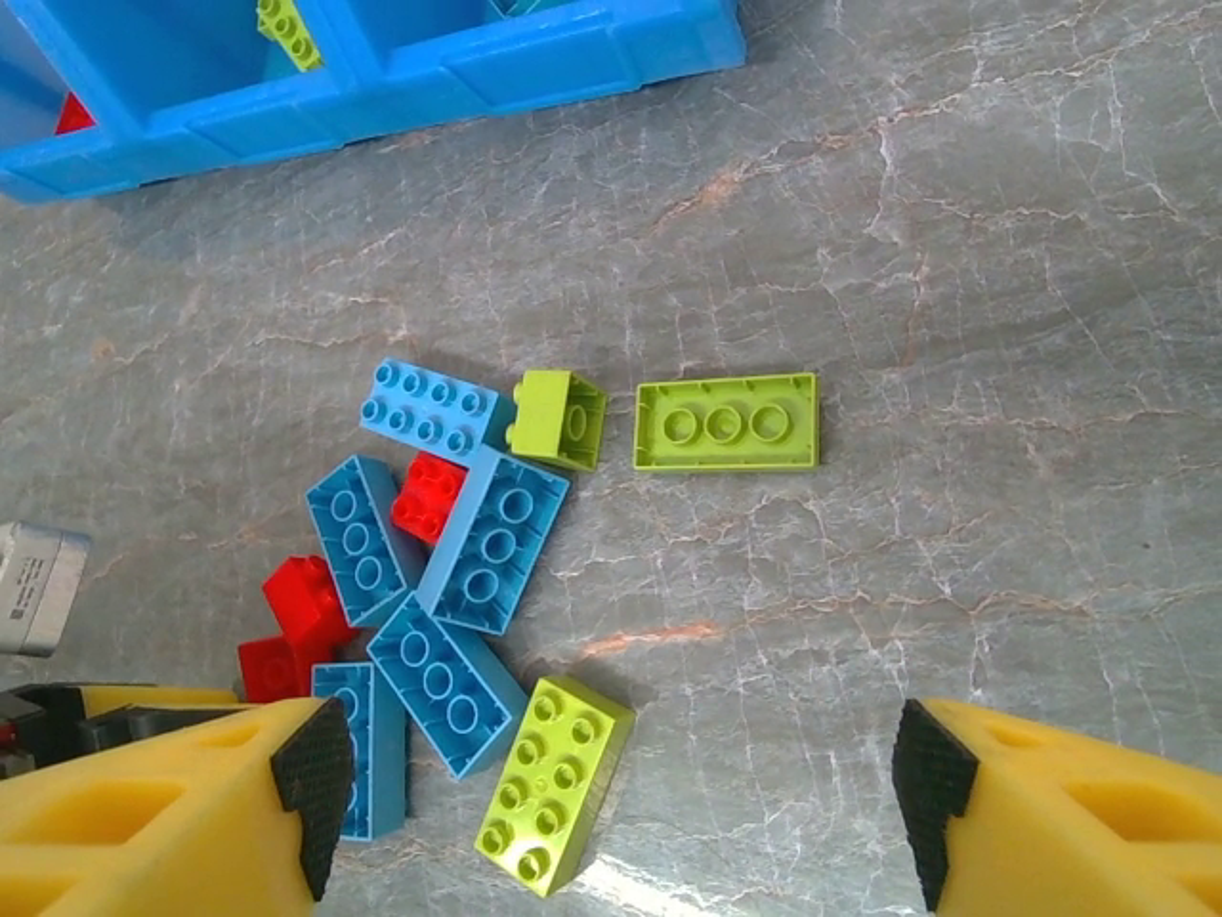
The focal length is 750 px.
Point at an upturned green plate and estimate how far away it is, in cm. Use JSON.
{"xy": [726, 421], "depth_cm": 26.1}
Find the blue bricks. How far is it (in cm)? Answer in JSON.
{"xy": [493, 541], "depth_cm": 27.4}
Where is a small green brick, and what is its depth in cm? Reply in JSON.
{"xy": [554, 417], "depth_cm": 26.4}
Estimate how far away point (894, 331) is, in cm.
25.2
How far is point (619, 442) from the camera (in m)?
0.286
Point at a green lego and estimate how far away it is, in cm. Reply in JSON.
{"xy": [554, 784], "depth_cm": 24.6}
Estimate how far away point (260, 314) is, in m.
0.387
